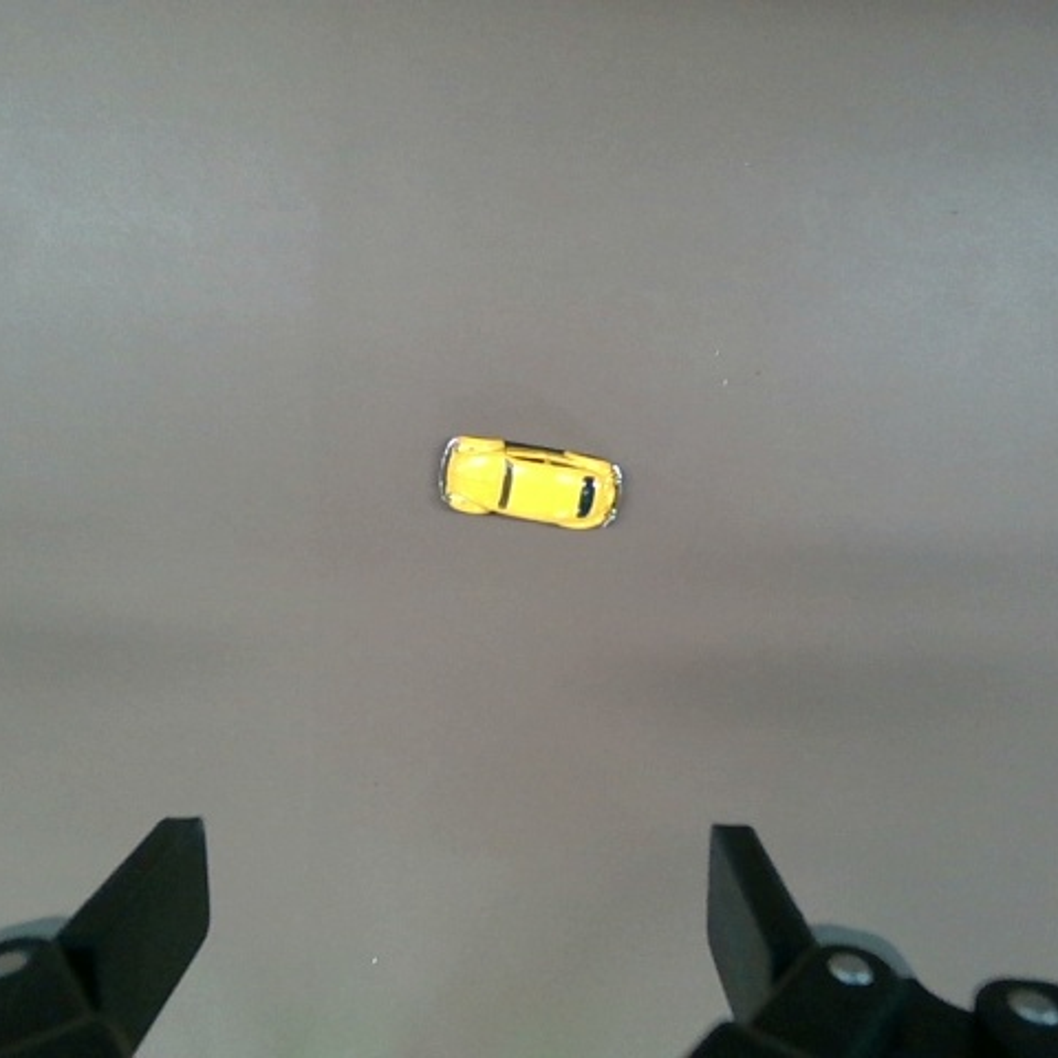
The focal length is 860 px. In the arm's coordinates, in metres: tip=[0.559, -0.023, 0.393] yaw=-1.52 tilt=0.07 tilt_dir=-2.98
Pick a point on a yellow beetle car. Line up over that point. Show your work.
Yellow beetle car: at (488, 474)
Spot straight below the gripper: (493, 511)
Offset right in the picture ≈ -0.003 m
Offset up in the picture ≈ 0.027 m
Picture right, in the arm's axes = (cos(yaw), sin(yaw)) = (cos(-1.52), sin(-1.52)) = (0.051, -0.999)
Picture up, in the arm's axes = (-sin(yaw), cos(yaw)) = (0.999, 0.051)
Move = offset right · picture right + offset up · picture up = -0.003 · (0.051, -0.999) + 0.027 · (0.999, 0.051) = (0.027, 0.004) m
Goal = tip + move = (0.559, -0.023) + (0.027, 0.004) = (0.586, -0.019) m
Distance to move = √(0.027² + 0.004²) = 0.027 m
Lined up before moving (within 0.02 m)? 0.027 ≥ 0.02, so no
